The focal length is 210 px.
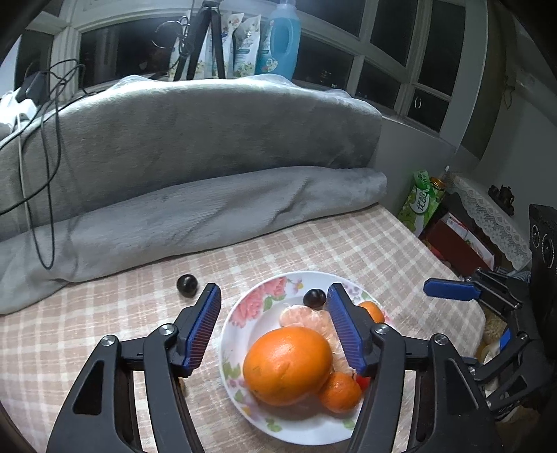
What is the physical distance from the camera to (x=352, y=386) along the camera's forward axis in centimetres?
12.8

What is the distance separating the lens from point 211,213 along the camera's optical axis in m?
0.263

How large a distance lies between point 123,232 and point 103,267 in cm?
5.5

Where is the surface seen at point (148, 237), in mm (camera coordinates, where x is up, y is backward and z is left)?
(-7, -216, 145)

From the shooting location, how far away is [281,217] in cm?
31.8

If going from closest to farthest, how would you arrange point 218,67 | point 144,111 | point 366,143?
point 144,111 → point 218,67 → point 366,143

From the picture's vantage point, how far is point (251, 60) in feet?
1.565

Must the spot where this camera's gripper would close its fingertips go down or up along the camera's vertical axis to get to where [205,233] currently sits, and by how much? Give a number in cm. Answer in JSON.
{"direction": "up", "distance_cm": 3.2}

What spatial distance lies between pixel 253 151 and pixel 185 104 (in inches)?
4.66

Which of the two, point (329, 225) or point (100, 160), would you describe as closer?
point (100, 160)

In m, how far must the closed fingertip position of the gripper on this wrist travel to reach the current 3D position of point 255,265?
0.141

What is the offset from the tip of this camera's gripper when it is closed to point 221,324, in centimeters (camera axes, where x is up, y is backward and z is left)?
(-6.3, -7.2, 5.4)

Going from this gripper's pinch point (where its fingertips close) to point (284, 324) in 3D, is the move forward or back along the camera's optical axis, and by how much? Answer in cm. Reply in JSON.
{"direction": "forward", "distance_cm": 6.7}

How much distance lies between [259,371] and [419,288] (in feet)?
0.934

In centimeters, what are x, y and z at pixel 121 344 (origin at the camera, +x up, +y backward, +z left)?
(-4.8, -6.3, 6.4)

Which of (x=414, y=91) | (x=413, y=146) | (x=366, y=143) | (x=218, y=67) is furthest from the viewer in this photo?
(x=414, y=91)

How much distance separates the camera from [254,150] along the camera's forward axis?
0.922ft

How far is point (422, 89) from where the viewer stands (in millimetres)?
1193

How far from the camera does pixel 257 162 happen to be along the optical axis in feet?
0.978

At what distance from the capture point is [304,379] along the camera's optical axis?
0.386 feet

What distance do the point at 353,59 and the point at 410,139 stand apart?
3.432ft

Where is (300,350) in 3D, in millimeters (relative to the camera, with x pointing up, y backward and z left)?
(-83, -131, -19)

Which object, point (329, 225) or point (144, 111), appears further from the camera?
point (329, 225)

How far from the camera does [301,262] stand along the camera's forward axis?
0.286 metres

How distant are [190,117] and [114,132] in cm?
9.2

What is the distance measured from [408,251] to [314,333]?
287mm
